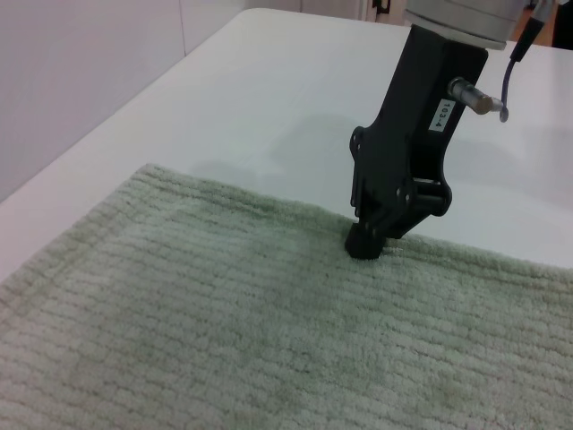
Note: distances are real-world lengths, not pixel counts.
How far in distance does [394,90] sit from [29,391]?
0.233 meters

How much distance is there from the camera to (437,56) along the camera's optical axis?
25.3cm

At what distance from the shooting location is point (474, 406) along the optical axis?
250 mm

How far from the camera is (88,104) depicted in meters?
0.437

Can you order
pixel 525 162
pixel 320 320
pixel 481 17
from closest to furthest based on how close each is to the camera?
pixel 481 17 → pixel 320 320 → pixel 525 162

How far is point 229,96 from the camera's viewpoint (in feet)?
1.611

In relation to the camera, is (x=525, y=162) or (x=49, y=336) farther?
(x=525, y=162)

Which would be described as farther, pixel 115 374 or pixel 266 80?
pixel 266 80

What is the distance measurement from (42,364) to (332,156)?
0.796ft

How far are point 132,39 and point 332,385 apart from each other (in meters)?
0.352

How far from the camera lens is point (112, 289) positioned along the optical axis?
30.8cm

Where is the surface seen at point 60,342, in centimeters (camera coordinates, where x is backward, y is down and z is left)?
(-28.0, 6.4, 11.2)

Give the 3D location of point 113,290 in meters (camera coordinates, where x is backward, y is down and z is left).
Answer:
(-0.307, 0.041, 0.094)

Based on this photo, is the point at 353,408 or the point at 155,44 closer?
the point at 353,408

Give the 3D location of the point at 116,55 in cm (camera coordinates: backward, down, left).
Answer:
(-46.0, -13.5, 13.7)

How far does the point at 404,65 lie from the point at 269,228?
12.9cm

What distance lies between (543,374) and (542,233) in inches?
4.26

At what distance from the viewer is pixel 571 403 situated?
0.251 meters

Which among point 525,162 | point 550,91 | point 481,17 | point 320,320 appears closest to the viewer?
point 481,17

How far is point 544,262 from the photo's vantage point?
322 millimetres

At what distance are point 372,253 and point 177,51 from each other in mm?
332

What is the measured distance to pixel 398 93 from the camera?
283 millimetres

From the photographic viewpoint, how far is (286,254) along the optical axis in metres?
0.328
